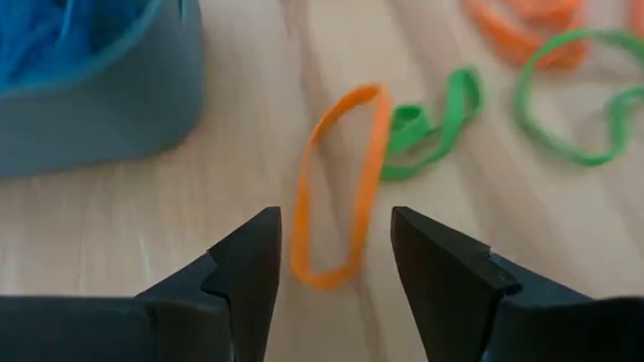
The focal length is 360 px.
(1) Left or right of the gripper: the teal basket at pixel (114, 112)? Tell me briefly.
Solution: Should be left.
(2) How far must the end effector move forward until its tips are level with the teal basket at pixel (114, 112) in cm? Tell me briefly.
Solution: 0.6cm forward.
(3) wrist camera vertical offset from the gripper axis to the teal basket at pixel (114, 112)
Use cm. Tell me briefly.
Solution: 3.5cm up.
